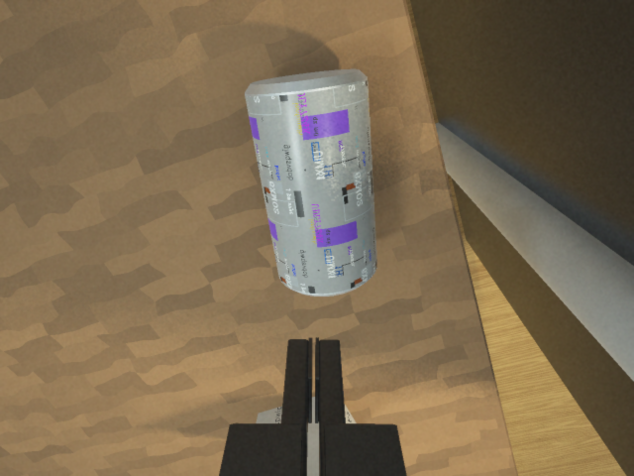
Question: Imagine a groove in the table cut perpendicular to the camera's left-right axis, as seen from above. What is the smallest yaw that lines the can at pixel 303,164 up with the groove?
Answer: 11°

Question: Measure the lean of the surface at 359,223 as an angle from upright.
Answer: 46°

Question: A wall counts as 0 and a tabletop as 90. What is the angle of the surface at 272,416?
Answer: 0°

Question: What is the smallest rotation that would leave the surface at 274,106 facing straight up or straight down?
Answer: 25°

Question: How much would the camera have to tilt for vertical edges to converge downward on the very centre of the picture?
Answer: 27°

